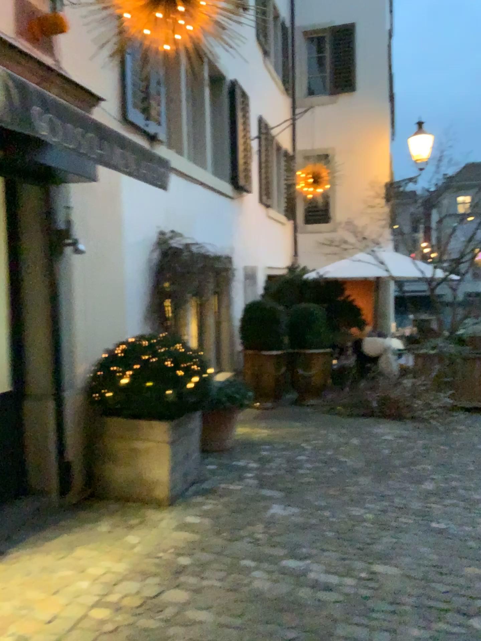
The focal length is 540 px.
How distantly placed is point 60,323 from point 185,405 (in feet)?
3.27

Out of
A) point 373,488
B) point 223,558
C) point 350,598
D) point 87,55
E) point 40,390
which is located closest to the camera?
point 350,598

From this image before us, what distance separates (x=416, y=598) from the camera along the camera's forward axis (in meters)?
2.46

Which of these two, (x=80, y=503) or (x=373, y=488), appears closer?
(x=80, y=503)

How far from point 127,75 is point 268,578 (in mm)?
3748

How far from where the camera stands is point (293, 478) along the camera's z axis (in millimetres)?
4113

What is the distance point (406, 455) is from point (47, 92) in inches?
159

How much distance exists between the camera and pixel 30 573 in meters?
2.56

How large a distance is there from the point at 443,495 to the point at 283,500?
115 cm

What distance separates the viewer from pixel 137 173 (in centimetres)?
286

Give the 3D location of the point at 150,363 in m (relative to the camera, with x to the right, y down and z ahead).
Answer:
(-0.60, 0.33, 3.60)

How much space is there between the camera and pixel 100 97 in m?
3.83

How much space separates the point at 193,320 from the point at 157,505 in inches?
71.7

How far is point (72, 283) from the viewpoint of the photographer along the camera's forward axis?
12.0 feet

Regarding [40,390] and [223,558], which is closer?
[223,558]

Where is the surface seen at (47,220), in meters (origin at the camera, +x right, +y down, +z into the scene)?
(-1.23, -0.60, 3.44)

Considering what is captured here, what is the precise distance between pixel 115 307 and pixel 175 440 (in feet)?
3.93

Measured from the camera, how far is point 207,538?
3.02 meters

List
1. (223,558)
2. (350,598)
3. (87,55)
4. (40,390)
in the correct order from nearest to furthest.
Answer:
1. (350,598)
2. (223,558)
3. (40,390)
4. (87,55)

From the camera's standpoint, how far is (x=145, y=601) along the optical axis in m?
2.37

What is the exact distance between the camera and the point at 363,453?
16.0 ft

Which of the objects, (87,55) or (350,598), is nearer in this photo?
(350,598)

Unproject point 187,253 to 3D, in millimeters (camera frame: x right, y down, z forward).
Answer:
(-463, -544, 4801)
